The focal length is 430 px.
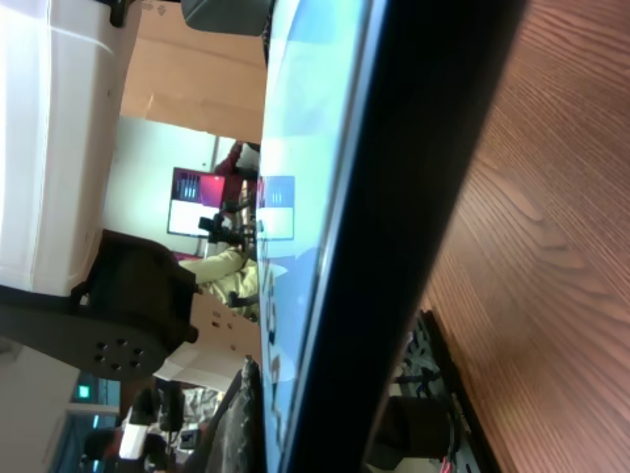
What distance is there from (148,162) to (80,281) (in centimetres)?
380.5

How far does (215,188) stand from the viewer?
348.1 centimetres

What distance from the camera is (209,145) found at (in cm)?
372.0

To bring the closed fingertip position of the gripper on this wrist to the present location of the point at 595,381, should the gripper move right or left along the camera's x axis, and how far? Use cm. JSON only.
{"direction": "right", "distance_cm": 23.2}

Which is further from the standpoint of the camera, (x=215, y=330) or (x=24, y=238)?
(x=215, y=330)

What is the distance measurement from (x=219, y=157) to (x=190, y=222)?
0.669 meters

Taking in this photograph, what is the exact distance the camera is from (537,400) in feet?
1.330

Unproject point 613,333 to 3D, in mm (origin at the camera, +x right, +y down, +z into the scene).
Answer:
(234, 76, 348)

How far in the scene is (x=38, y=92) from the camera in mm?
194

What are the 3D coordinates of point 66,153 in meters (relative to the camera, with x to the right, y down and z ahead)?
(-0.130, -0.044, 0.213)

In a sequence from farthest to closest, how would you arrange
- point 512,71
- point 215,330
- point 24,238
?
point 512,71
point 215,330
point 24,238

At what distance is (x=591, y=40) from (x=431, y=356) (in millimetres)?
374

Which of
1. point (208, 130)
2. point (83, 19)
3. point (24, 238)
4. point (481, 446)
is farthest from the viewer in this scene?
point (208, 130)

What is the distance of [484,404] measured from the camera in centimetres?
46.8

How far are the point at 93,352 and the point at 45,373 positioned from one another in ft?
17.641

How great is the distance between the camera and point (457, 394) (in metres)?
0.504

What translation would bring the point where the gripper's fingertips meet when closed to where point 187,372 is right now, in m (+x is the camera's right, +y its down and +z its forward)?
(-0.094, 0.072, 0.233)

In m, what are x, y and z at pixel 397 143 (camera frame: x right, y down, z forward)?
(0.006, -0.007, 0.033)

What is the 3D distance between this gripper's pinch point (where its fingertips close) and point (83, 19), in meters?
0.184

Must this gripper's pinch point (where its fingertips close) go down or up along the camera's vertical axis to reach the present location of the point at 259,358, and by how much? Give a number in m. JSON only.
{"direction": "down", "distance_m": 0.069}

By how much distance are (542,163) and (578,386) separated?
0.704 ft

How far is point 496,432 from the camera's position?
446mm

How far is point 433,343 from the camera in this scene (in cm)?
55.2

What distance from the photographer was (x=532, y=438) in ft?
1.330

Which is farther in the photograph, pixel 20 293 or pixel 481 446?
pixel 481 446

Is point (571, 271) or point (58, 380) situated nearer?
point (571, 271)

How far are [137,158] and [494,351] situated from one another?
382.5 cm
